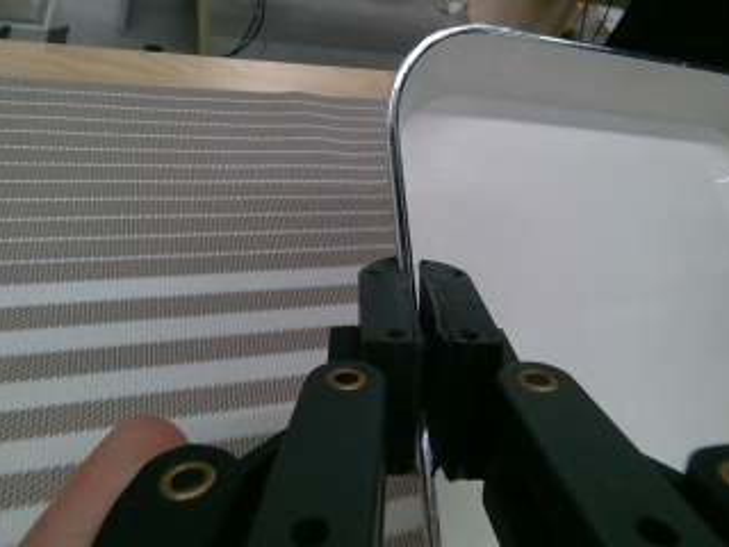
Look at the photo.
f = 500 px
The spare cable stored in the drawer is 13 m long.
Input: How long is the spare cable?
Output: 13 m
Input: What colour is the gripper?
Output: The gripper is black.
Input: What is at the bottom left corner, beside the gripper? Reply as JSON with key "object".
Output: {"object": "a person's finger"}
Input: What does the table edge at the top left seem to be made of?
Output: It seems to be made of wood.
Input: Calculate the distance from the placemat at (146, 249) to pixel (381, 206). (in centimetres) Roughly is fine.
Output: 13cm.
